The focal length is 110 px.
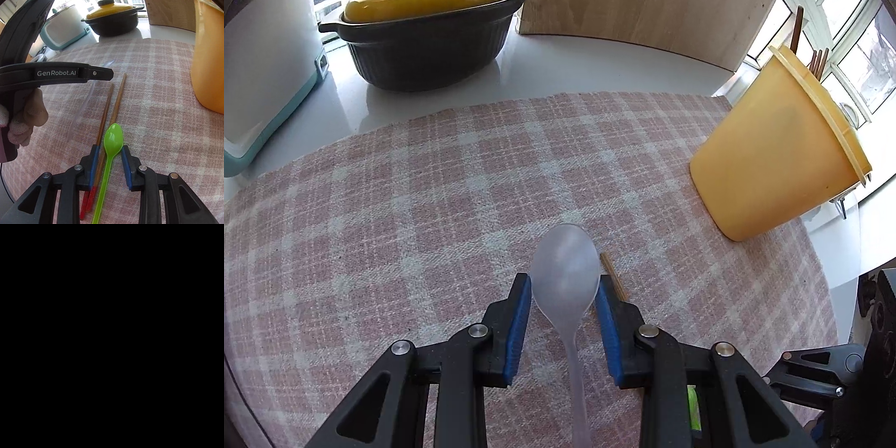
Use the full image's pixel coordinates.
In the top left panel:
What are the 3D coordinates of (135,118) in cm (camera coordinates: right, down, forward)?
(3.0, 0.8, 13.6)

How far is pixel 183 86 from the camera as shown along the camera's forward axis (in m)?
0.13

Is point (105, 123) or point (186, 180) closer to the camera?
point (186, 180)

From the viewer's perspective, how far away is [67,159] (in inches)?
5.50

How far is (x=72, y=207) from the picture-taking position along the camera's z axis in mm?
33

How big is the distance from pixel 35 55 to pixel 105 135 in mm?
678

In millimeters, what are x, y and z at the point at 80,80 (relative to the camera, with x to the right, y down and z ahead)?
(-28, -28, 89)

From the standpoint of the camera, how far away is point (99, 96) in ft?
0.55

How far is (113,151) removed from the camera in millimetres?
114

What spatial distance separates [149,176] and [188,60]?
21.1cm

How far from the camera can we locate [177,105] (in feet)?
0.41

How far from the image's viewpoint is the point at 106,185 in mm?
107

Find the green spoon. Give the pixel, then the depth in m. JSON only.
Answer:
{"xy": [113, 138], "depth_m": 0.115}

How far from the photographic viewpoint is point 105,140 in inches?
4.66

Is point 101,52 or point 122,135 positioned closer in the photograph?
point 122,135

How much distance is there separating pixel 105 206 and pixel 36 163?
15.8cm

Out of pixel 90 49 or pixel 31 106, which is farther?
pixel 90 49

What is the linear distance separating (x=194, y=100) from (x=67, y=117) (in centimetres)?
20.7
